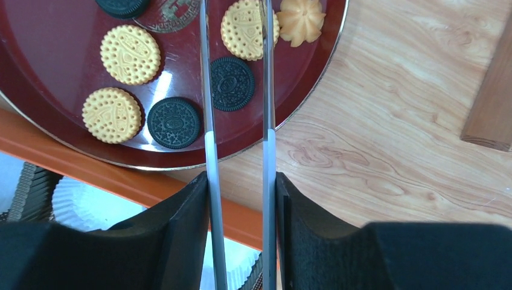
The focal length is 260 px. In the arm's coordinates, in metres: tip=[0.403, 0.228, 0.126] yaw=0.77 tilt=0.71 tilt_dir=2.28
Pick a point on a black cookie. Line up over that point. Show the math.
Black cookie: pixel (173, 121)
Going straight down, the gripper lands at: (242, 152)
Gap right in the picture ~ -0.059 m
Gap up in the picture ~ 0.025 m
Picture right, in the arm's axes = (cos(yaw), sin(yaw)) = (cos(0.77), sin(0.77)) = (0.718, 0.696)
Picture up, in the arm's axes = (-sin(yaw), cos(yaw)) = (-0.696, 0.718)
Move = gap right * picture right + gap up * picture up = -0.059 * (0.718, 0.696) + 0.025 * (-0.696, 0.718) = (-0.060, -0.023) m
New position = tip + move = (0.403, 0.228) + (-0.060, -0.023) = (0.343, 0.205) m
Length of the move = sqrt((-0.060)**2 + (-0.023)**2) = 0.064 m
Lined up to begin with (within 0.02 m)? 0.064 >= 0.02, so no
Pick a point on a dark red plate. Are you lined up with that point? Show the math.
Dark red plate: pixel (54, 30)
Going straight down, the gripper lands at: (242, 152)
Gap right in the picture ~ -0.157 m
Gap up in the picture ~ 0.101 m
Picture right, in the arm's axes = (cos(yaw), sin(yaw)) = (cos(0.77), sin(0.77)) = (0.718, 0.696)
Picture up, in the arm's axes = (-sin(yaw), cos(yaw)) = (-0.696, 0.718)
Move = gap right * picture right + gap up * picture up = -0.157 * (0.718, 0.696) + 0.101 * (-0.696, 0.718) = (-0.183, -0.037) m
New position = tip + move = (0.403, 0.228) + (-0.183, -0.037) = (0.220, 0.191) m
Length of the move = sqrt((-0.183)**2 + (-0.037)**2) = 0.187 m
Lined up (within 0.02 m)? 0.187 >= 0.02, so no
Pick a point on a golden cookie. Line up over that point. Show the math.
Golden cookie: pixel (130, 51)
Going straight down, the gripper lands at: (242, 152)
Gap right in the picture ~ -0.091 m
Gap up in the picture ~ 0.083 m
Picture right, in the arm's axes = (cos(yaw), sin(yaw)) = (cos(0.77), sin(0.77)) = (0.718, 0.696)
Picture up, in the arm's axes = (-sin(yaw), cos(yaw)) = (-0.696, 0.718)
Move = gap right * picture right + gap up * picture up = -0.091 * (0.718, 0.696) + 0.083 * (-0.696, 0.718) = (-0.123, -0.004) m
New position = tip + move = (0.403, 0.228) + (-0.123, -0.004) = (0.280, 0.224) m
Length of the move = sqrt((-0.123)**2 + (-0.004)**2) = 0.123 m
Lined up to begin with (within 0.02 m)? 0.123 >= 0.02, so no
